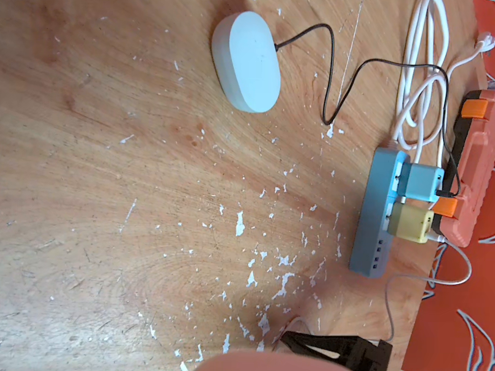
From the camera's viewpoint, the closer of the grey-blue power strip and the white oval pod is the white oval pod.
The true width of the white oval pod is 44 mm.
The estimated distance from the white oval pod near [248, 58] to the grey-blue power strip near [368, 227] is 272 mm.
